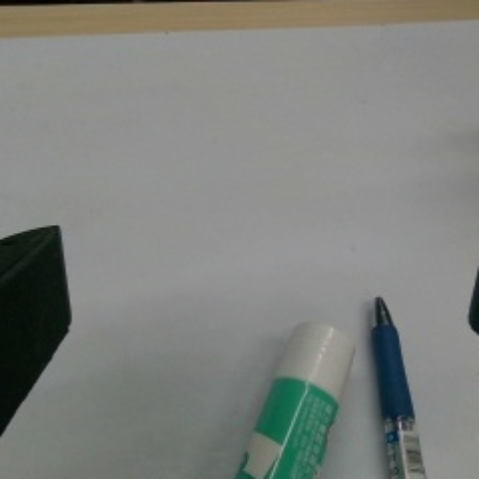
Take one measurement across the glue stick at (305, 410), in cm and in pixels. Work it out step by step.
Actual size ~ 2.3 cm
Edge pixels: (269, 396), (332, 420)
Size in pixels = sqrt((332 - 269)**2 + (420 - 396)**2) = 67 px
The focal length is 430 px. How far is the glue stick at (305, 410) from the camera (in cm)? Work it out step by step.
Distance = focal length * actual size / size in pixels = 430 * 2.3 / 67 = 14.8 cm
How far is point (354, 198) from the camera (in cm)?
24.8
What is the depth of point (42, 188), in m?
0.224
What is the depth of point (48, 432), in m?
0.154
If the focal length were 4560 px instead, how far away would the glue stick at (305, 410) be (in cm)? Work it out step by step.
Distance = focal length * actual size / size in pixels = 4560 * 2.3 / 67 = 156.5 cm
